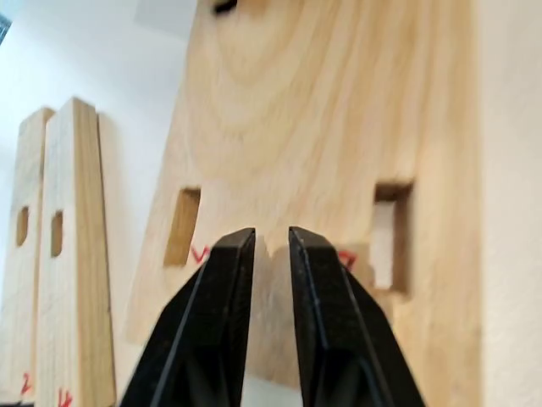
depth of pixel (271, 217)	11.3cm
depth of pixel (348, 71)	11.5cm
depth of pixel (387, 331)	5.8cm
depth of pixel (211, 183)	13.0cm
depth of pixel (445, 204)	9.1cm
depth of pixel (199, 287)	6.5cm
